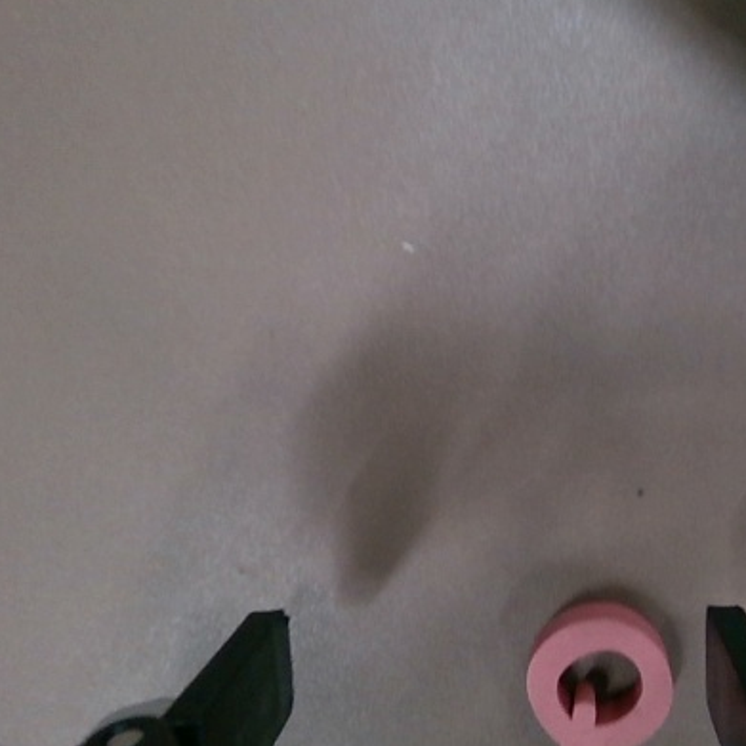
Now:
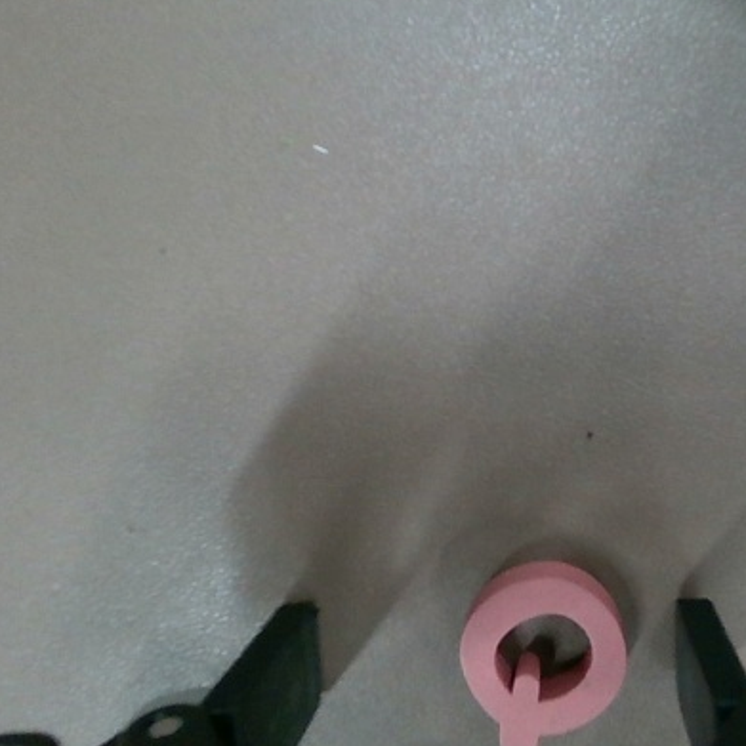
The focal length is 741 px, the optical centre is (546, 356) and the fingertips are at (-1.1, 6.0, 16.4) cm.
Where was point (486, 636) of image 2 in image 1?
[549, 668]
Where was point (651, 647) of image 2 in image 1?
[694, 678]
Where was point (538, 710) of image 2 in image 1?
[595, 733]
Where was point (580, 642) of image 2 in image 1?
[631, 674]
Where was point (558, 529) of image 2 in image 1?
[610, 572]
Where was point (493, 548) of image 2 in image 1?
[553, 588]
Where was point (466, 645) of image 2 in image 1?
[532, 676]
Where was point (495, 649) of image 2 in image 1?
[557, 680]
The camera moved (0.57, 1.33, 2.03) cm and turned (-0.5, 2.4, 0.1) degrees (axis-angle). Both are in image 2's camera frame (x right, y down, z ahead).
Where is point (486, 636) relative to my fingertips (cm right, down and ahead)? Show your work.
Match in image 1: (549, 668)
Lens distortion: small
Corrected for the turn = (549, 668) rotated by (0.5, -2.4, -0.1) degrees = (519, 661)
Shift in x = 519 − 486 = 33 px
Pixels from centre = 519 − 546 = -27 px
Depth = (focal length × move right − pixels from centre × move ahead) / shift = (741 × 0.57 − (-27) × 2.03) / 33 = (422.37 − (-54.81)) / 33 = 477.18 / 33 = 14.5 cm
Right of the camera = (x − centre x) × depth / focal length = (486 − 546) × 14.5 / 741 = -1.2 cm
Down from the camera = (y − centre y) × depth / focal length = (636 − 356) × 14.5 / 741 = 5.5 cm
Offset = (right, down, depth) − fingertips = (-1.2, 5.5, 14.5) − (-1.1, 6.0, 16.4) = (-0.1, -0.5, -1.9) cm
Between the fingers? yes
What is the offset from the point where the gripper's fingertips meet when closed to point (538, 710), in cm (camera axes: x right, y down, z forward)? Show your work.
Match in image 1: (595, 733)
Lens distortion: small
Corrected for the turn = (595, 733) rotated by (0.5, -2.4, -0.1) degrees = (564, 724)
Shift in x = 564 − 538 = 26 px
Pixels from centre = 564 − 546 = 18 px
Depth = (focal length × move right − pixels from centre × move ahead) / shift = (741 × 0.57 − 18 × 2.03) / 26 = (422.37 − 36.54) / 26 = 385.83 / 26 = 14.8 cm
Right of the camera = (x − centre x) × depth / focal length = (538 − 546) × 14.8 / 741 = -0.2 cm
Down from the camera = (y − centre y) × depth / focal length = (710 − 356) × 14.8 / 741 = 7.1 cm
Offset = (right, down, depth) − fingertips = (-0.2, 7.1, 14.8) − (-1.1, 6.0, 16.4) = (0.9, 1.1, -1.6) cm
Between the fingers? yes
